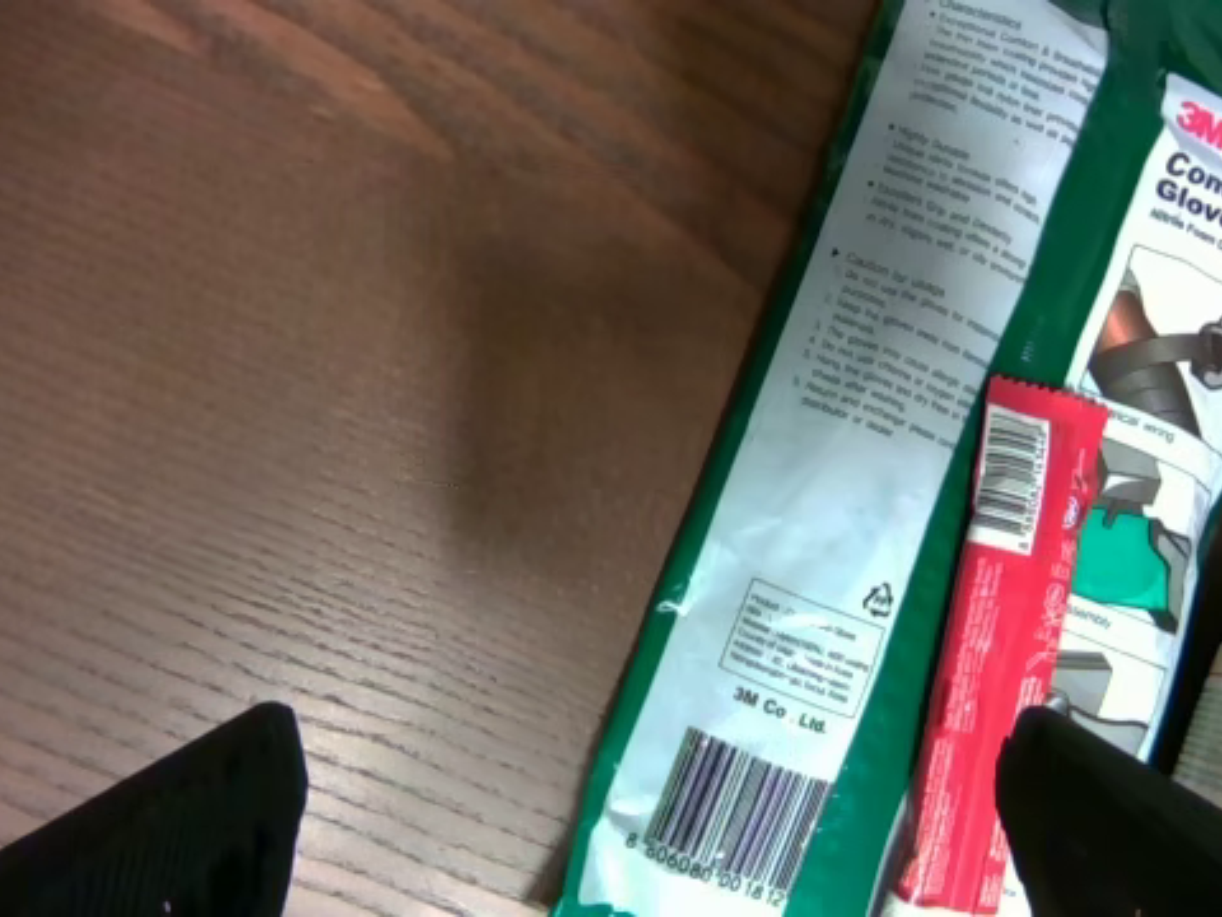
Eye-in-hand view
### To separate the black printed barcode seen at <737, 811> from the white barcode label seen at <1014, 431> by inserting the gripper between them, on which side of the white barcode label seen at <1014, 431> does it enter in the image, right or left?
Left.

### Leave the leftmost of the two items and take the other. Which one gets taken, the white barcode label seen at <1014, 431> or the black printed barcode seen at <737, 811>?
The white barcode label.

